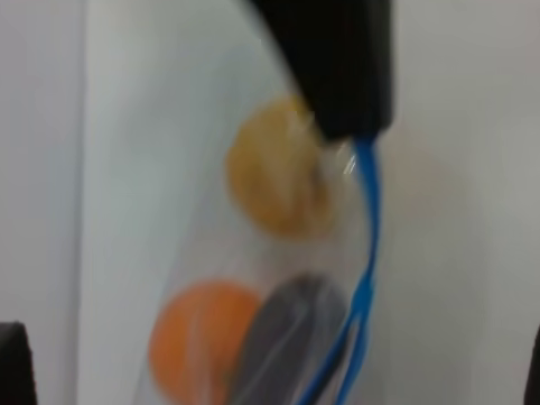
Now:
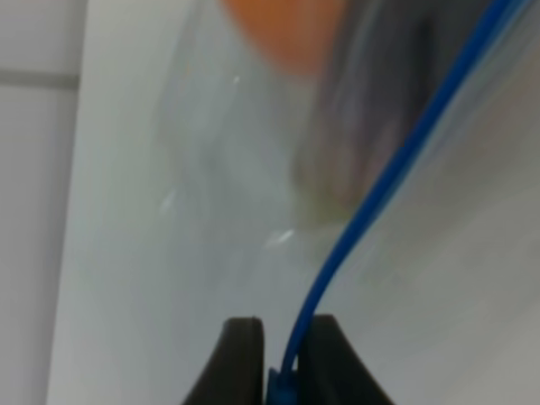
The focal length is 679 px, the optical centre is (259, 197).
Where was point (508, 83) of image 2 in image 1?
out of view
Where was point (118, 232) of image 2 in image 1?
out of view
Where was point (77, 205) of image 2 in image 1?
out of view
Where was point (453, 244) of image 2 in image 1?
out of view
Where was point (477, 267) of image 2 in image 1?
out of view
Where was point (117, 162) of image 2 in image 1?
out of view
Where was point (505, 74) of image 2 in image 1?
out of view
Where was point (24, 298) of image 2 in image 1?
out of view
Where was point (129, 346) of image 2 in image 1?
out of view
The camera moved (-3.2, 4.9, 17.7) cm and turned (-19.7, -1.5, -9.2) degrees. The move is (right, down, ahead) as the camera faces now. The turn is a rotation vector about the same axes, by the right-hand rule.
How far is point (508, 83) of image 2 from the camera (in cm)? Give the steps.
In image 1: out of view, so can't triangulate
Depth by eye ≈ 23.4 cm
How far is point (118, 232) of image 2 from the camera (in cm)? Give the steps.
In image 1: out of view, so can't triangulate
Depth by eye ≈ 40.4 cm
